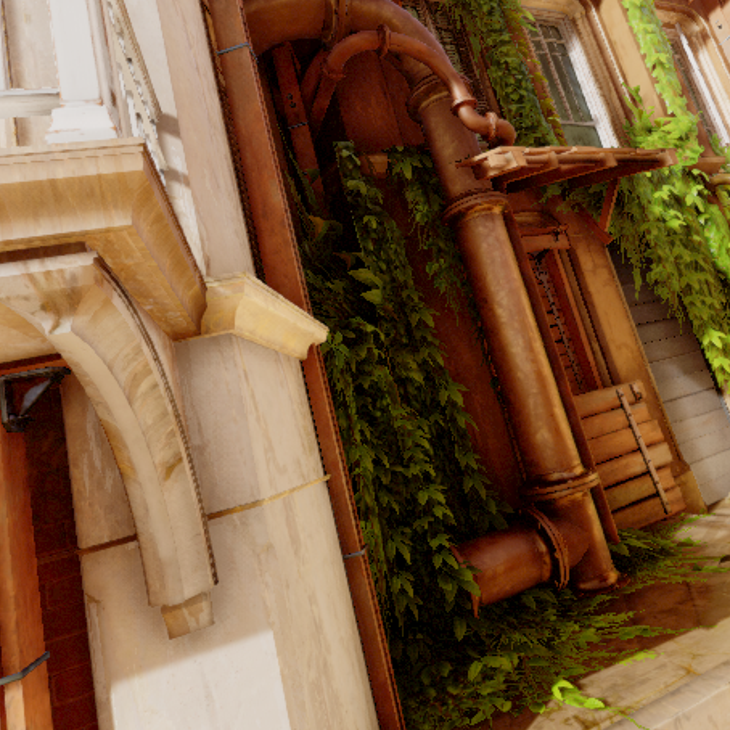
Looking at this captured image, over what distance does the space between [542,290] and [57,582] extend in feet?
18.5

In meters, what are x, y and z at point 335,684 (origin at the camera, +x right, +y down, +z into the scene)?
(-0.12, 1.43, 2.46)

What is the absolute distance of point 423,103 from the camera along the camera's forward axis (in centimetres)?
524

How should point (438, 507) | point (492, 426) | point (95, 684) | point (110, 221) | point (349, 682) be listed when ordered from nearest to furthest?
1. point (110, 221)
2. point (95, 684)
3. point (349, 682)
4. point (438, 507)
5. point (492, 426)

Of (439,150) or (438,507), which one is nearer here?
(438,507)

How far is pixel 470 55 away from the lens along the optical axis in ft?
23.3

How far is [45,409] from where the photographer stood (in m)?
2.50

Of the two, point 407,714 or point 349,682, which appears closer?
point 349,682

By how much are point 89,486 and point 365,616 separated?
1700mm

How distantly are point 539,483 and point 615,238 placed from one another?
3.79m

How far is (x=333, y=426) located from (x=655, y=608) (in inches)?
109

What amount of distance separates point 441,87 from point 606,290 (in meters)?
3.32

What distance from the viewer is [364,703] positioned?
2.78 metres

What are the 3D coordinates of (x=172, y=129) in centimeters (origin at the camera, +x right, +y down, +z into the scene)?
(-96, -120, 260)

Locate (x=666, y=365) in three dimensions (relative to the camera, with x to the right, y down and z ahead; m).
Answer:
(4.17, -0.01, 6.80)

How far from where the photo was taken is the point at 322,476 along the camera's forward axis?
3.06 m

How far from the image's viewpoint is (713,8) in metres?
8.84

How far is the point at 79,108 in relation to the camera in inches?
48.4

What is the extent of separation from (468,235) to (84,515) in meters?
4.02

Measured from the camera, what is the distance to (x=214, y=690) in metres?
2.04

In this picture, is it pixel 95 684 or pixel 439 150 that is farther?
pixel 439 150

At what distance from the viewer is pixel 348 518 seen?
10.2 feet

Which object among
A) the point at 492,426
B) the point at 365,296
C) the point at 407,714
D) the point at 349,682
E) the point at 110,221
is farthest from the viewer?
the point at 492,426
